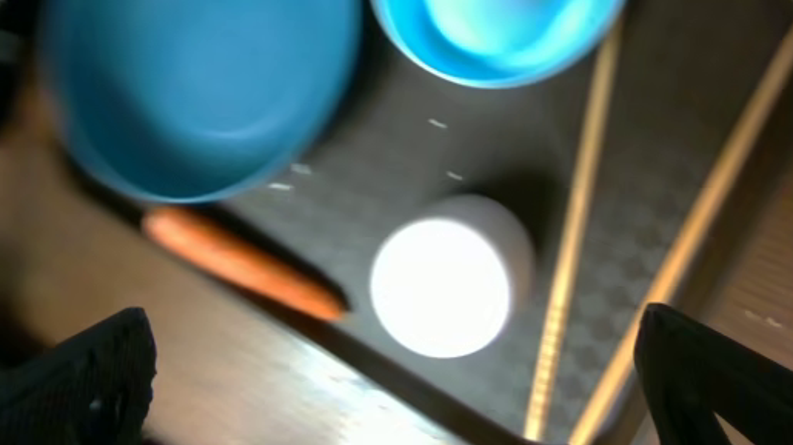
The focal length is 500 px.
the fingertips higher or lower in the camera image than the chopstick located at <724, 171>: lower
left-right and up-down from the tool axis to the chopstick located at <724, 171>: right 169 mm, down 33 mm
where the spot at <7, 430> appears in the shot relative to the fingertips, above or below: below
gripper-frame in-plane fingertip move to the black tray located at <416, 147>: right 18 mm, down 39 mm
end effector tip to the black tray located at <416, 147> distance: 203 mm
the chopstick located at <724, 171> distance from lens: 246 mm
